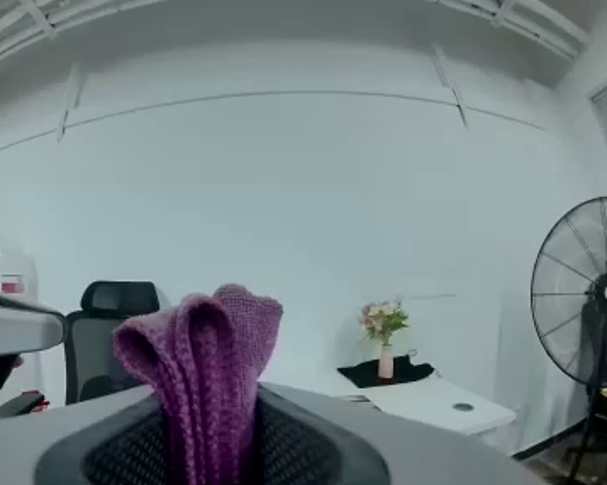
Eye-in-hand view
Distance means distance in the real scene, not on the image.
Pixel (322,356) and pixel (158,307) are 0.8 metres apart.
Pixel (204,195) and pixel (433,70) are 1.7 metres apart.
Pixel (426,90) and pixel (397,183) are 0.7 metres apart.
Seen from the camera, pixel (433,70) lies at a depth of 1.6 metres.
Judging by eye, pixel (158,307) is 1.0 metres from the camera.
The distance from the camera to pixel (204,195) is 1.2 metres.
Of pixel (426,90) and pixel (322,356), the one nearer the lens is pixel (322,356).
